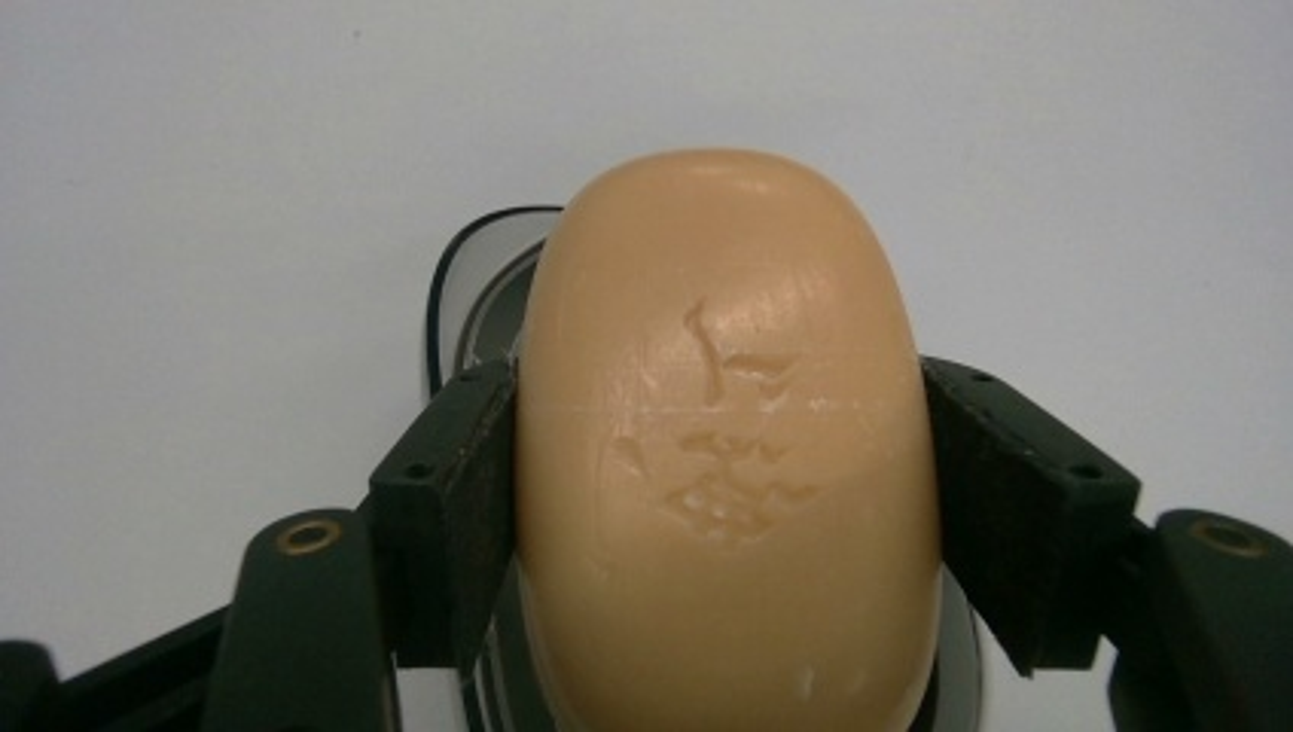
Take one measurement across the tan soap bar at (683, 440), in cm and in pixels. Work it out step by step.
Physical size ~ 5.0 cm
Endpoints: (519, 440), (928, 440)
Size in pixels = 928 - 519 = 409 px
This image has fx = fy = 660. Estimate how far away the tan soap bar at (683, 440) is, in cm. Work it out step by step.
Distance = focal length * physical size / size in pixels = 660 * 5.0 / 409 = 8.1 cm
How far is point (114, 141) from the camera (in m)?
0.207
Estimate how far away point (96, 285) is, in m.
0.185
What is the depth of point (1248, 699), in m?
0.046
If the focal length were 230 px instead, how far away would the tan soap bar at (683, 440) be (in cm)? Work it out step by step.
Distance = focal length * physical size / size in pixels = 230 * 5.0 / 409 = 2.8 cm
